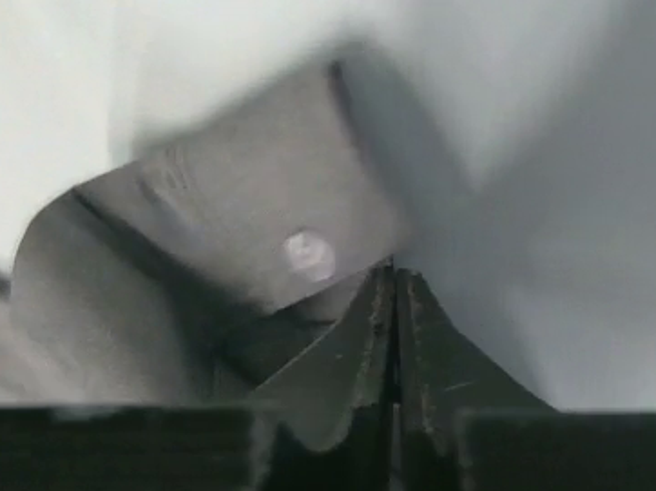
Measured from the camera, the spot at pixel column 31, row 17 sits behind the spot at pixel column 651, row 38 by 7.1 cm.
Looking at the spot at pixel column 225, row 278 and the spot at pixel column 278, row 105, the camera sits closer to the spot at pixel column 278, row 105.
The segment joining the spot at pixel column 140, row 62 and the buttoned cuff seen at column 250, row 214 has a length of 5.6 cm.
The photo places the spot at pixel column 55, row 145 at a depth of 21.5 cm.
The buttoned cuff seen at column 250, row 214 sits 16.6 cm from the camera.
The spot at pixel column 270, row 229 is at a depth of 16.5 cm.
The spot at pixel column 140, row 62 has a depth from the camera of 18.8 cm.
